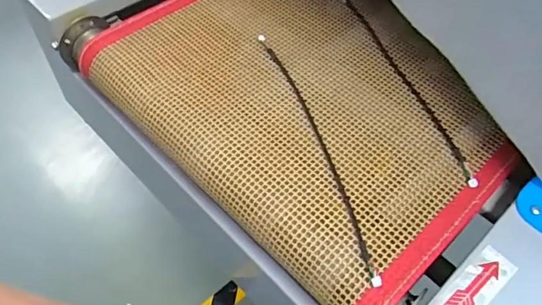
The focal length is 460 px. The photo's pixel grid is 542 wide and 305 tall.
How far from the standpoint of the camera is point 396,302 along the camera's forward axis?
1.091 feet

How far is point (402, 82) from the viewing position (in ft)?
1.530

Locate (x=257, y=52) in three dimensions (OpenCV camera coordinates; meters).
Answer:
(-0.015, -0.107, 0.490)

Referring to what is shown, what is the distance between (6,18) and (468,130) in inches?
68.04

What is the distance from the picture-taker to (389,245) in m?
0.357

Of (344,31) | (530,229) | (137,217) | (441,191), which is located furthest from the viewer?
(137,217)

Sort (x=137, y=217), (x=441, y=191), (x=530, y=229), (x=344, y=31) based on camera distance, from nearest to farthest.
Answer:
(x=530, y=229) → (x=441, y=191) → (x=344, y=31) → (x=137, y=217)

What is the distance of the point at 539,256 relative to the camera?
34.0 cm

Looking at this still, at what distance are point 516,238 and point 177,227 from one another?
0.776 metres

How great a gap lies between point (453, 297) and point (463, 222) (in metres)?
0.075

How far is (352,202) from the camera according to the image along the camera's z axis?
37.9 cm

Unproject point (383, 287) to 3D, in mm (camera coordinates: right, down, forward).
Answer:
(82, 98, 334)

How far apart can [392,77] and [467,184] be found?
13.8 centimetres

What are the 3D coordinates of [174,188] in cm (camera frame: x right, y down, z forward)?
(-9.9, 3.7, 47.2)

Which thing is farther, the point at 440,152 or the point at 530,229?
the point at 440,152

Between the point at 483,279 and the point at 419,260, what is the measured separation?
0.044 m

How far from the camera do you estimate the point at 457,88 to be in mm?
447

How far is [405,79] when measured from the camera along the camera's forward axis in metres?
0.468

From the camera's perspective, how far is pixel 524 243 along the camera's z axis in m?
0.346

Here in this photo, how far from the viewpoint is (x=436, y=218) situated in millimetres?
373

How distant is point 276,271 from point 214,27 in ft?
0.912

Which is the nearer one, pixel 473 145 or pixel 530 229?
pixel 530 229
